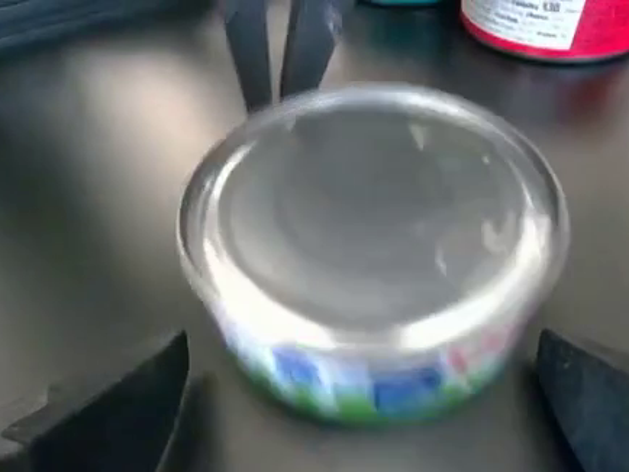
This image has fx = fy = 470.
In image coordinates, must the can seen at <539, 29> move up or down to reach the silver-lidded tin seen at <374, 230>?
=> down
Please indicate whether the can seen at <539, 29> is to the right or left of the gripper jaws in the image.
=> right
What is the depth of the silver-lidded tin seen at <374, 230> relative to the can seen at <539, 29>, as seen from the camera: closer or farther?
=> closer
If the can seen at <539, 29> were picked up and set down at the silver-lidded tin seen at <374, 230>, which way would it have moved across the image: left or right?
=> left
